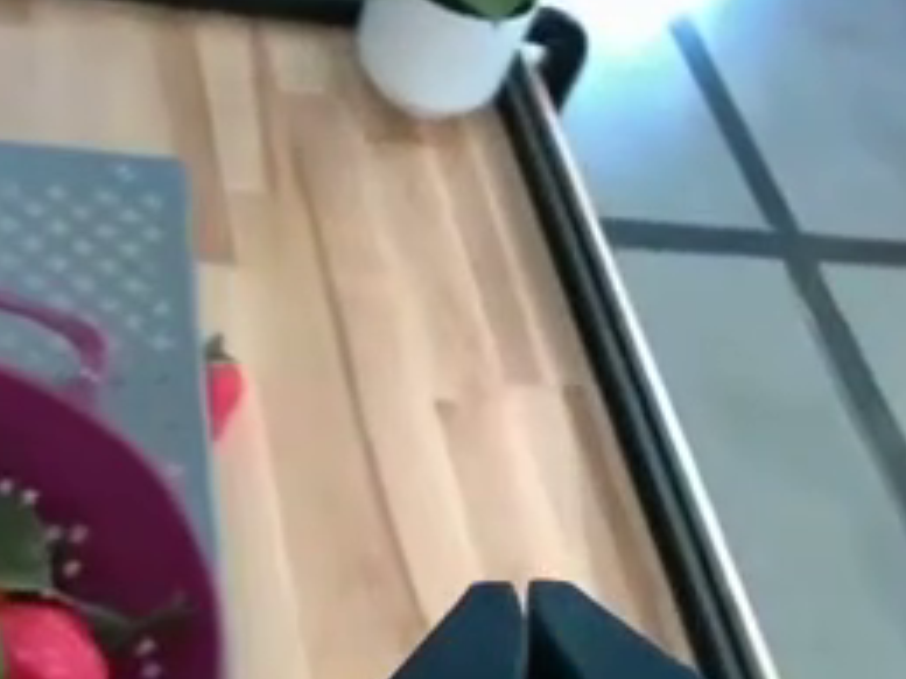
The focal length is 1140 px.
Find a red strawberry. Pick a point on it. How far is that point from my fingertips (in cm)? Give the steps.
Where the fingertips would meet: pixel (550, 641), depth ≈ 10.9 cm
Red strawberry: pixel (61, 666), depth ≈ 22.9 cm
Forward = object depth − fingertip depth = 22.9 − 10.9 = 12.0 cm
Right of the fingertips ≈ -8.7 cm
Down from the fingertips ≈ 2.6 cm
Total distance = √(forward² + right² + down²) = √(12.0² + (-8.7)² + 2.6²) = 15.0 cm
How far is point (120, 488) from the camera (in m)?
0.269
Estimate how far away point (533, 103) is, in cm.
72.0
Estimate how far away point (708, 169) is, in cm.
233.4
